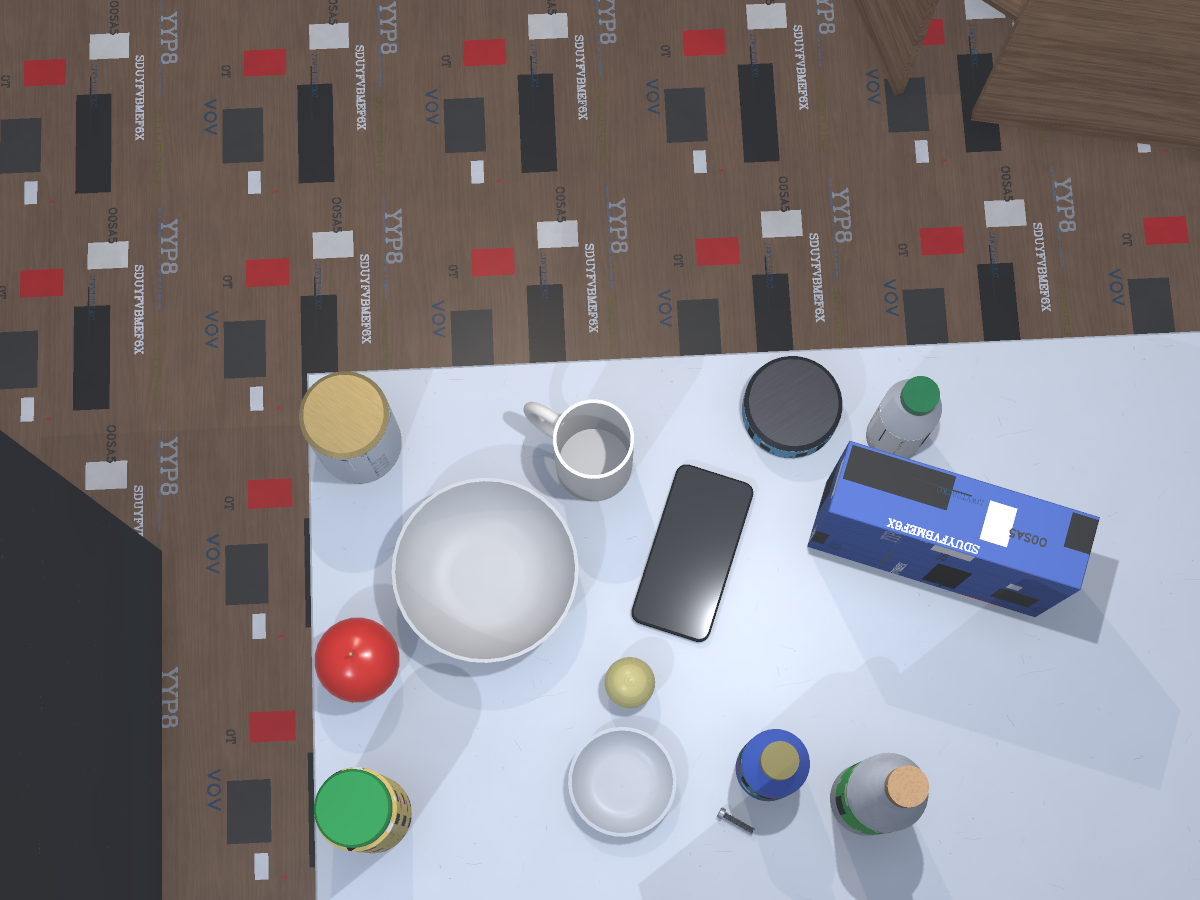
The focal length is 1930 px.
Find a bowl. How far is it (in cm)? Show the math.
Position in the image: (622, 781)
Edge pixels: (598, 733), (646, 830)
Apparent size = √((646 - 598)² + (830 - 733)²) = 108 px
Physical size ≈ 9.0 cm
Distance = focal length × physical size / apparent size = 1930 × 9.0 / 108 = 160.8 cm
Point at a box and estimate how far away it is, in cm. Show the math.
Position in the image: (952, 531)
Edge pixels: (823, 492), (1084, 572)
Apparent size = √((1084 - 823)² + (572 - 492)²) = 273 px
Physical size ≈ 21.3 cm
Distance = focal length × physical size / apparent size = 1930 × 21.3 / 273 = 150.6 cm
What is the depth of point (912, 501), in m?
1.506
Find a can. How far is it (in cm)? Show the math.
Position in the image: (792, 407)
Edge pixels: (768, 452), (814, 361)
Apparent size = √((814 - 768)² + (452 - 361)²) = 102 px
Physical size ≈ 8.9 cm
Distance = focal length × physical size / apparent size = 1930 × 8.9 / 102 = 168.4 cm
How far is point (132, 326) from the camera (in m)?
2.650
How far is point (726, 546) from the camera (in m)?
1.655
